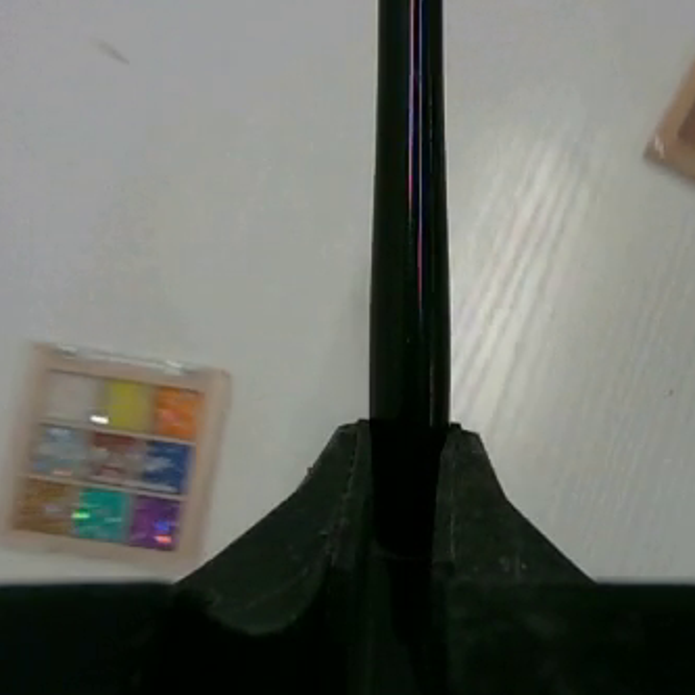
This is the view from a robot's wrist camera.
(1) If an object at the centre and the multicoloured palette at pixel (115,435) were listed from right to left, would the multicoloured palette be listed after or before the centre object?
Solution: after
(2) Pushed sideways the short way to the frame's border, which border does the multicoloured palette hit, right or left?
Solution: left
